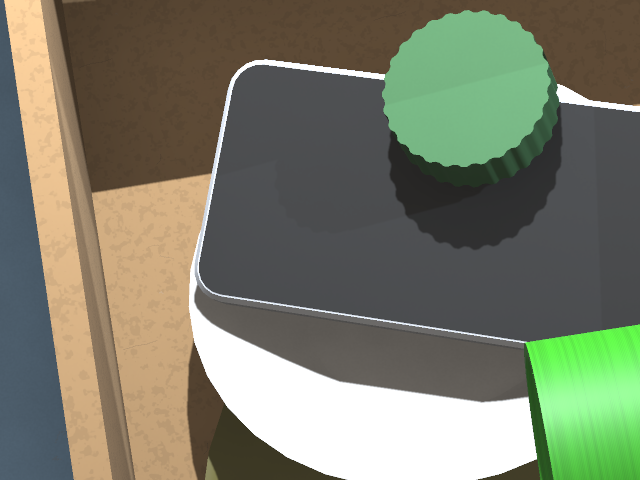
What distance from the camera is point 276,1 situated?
34.36 inches

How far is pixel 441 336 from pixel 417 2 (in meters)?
0.147

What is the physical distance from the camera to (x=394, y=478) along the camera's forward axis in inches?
29.73

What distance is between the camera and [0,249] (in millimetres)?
848

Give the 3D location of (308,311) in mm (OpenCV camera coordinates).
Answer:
(-3, 21, 782)

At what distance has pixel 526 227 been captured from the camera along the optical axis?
2.521ft

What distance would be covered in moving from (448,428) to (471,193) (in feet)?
0.229

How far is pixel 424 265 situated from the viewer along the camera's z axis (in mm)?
775

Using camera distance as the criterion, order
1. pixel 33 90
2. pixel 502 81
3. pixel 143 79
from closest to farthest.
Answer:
pixel 33 90, pixel 502 81, pixel 143 79

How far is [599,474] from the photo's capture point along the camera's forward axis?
0.611m

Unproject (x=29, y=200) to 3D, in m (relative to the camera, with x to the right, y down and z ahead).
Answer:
(-0.095, -0.013, 0.854)

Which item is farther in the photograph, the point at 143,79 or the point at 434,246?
the point at 143,79

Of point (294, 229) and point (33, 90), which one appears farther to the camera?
point (294, 229)

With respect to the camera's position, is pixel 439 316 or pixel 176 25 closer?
pixel 439 316

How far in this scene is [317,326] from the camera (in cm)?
80.7

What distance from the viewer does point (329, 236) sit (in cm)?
78.4

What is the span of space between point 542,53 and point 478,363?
0.319 ft

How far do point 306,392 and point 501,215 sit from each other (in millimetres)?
80

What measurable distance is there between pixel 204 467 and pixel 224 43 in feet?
0.474

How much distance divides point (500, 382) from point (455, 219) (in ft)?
0.169

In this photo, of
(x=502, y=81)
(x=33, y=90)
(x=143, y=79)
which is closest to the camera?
(x=33, y=90)

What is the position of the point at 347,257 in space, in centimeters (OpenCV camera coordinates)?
(0.8, 0.5, 78.1)

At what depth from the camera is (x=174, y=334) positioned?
836mm
